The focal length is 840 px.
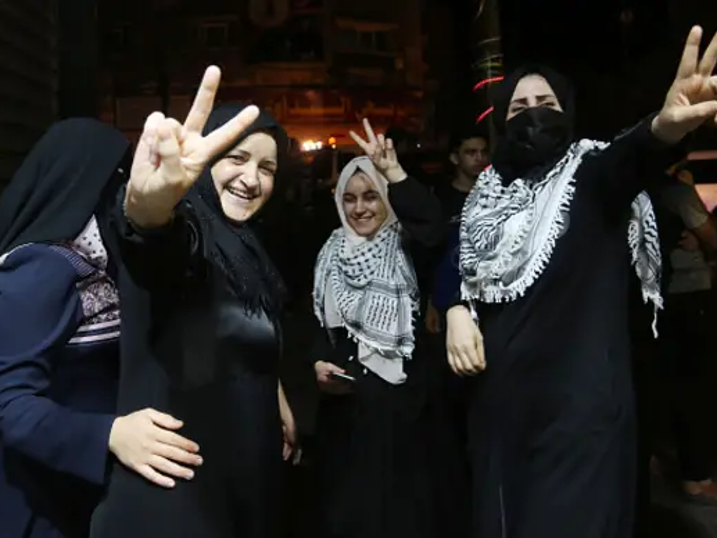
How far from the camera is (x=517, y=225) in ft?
8.71

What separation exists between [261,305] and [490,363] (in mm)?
923

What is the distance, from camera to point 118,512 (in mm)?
1882

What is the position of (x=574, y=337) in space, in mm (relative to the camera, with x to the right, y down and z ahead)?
(646, 205, 2534)

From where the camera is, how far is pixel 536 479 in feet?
8.54

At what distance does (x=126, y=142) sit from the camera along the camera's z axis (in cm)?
215

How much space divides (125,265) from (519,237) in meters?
1.30

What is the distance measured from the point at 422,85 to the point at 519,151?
31.9ft

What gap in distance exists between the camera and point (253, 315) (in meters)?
2.06

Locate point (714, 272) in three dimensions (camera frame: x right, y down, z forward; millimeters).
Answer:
(1876, 18, 4482)

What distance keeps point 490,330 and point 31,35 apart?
2.83 m

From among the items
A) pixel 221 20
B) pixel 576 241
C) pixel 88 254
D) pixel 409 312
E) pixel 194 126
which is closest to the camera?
pixel 194 126

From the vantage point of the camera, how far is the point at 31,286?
6.32ft

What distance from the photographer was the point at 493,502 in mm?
2716

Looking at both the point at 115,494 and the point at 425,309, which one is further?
the point at 425,309

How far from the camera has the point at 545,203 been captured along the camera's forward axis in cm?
260

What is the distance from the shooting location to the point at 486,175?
116 inches

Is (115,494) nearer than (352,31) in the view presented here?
Yes

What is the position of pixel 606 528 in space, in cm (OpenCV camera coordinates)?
(74, 77, 253)

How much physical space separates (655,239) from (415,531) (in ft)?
5.18

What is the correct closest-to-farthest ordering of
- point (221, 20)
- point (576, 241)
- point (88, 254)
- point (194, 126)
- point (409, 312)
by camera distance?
point (194, 126)
point (88, 254)
point (576, 241)
point (409, 312)
point (221, 20)

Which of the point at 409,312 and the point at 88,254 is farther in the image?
the point at 409,312

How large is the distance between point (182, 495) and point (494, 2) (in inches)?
117
